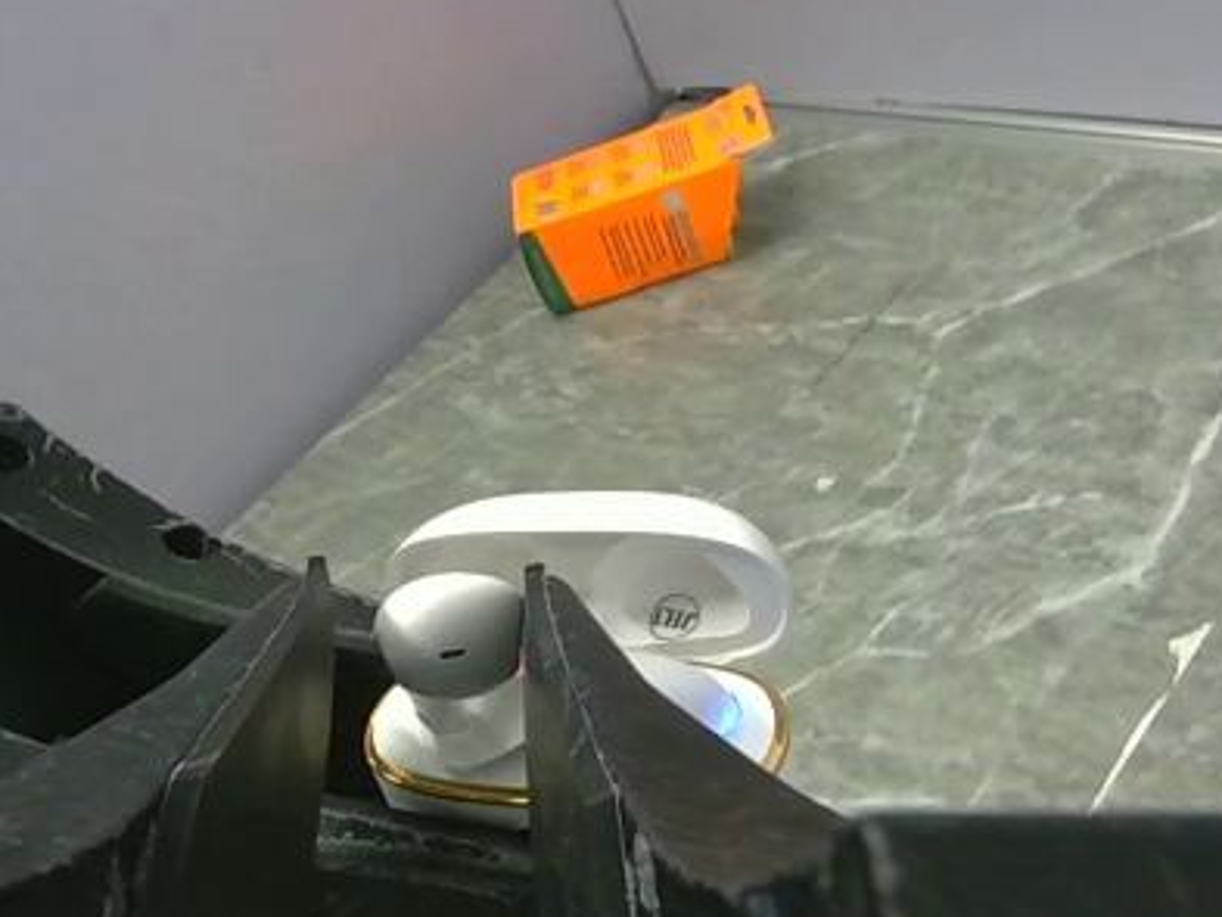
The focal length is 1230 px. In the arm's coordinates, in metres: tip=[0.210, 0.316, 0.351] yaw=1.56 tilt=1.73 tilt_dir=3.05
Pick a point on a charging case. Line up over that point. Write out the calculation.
Charging case: pixel (682, 576)
Going straight down, the gripper lands at: (433, 619)
Error right in the image: about 0.030 m
Error up in the image: about 0.004 m
Image right, in the arm's axes = (cos(yaw), sin(yaw)) = (cos(1.56), sin(1.56)) = (0.011, 1.000)
Image up, in the arm's axes = (-sin(yaw), cos(yaw)) = (-1.000, 0.011)
Move = error right * image right + error up * image up = 0.030 * (0.011, 1.000) + 0.004 * (-1.000, 0.011) = (-0.004, 0.030) m
Target = tip + move = (0.210, 0.316) + (-0.004, 0.030) = (0.206, 0.346) m
Length of the move = sqrt((-0.004)^2 + 0.030^2) = 0.030 m
Lined up to begin with (within 0.02 m)? 0.030 >= 0.02, so no
